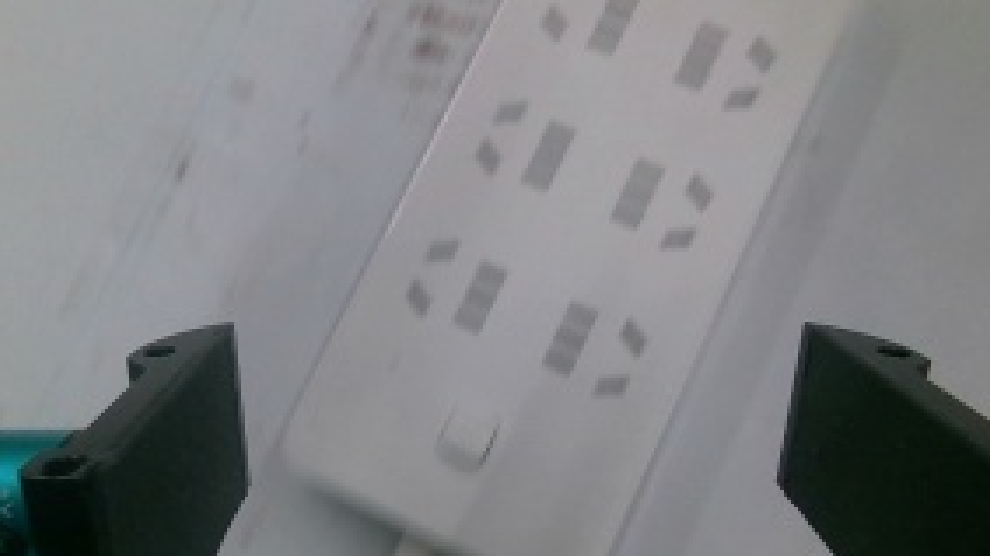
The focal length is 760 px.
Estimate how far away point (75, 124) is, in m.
0.243
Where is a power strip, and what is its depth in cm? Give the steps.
Position in the image: (582, 208)
Endpoints: (433, 147), (721, 288)
Size in the image = sqrt((721 - 433)^2 + (288 - 147)^2) = 321 px
Actual size: about 8.4 cm
Distance from the camera = focal length * actual size / size in the image = 760 * 8.4 / 321 = 19.9 cm
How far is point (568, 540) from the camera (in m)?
0.185
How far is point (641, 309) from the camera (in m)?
0.193
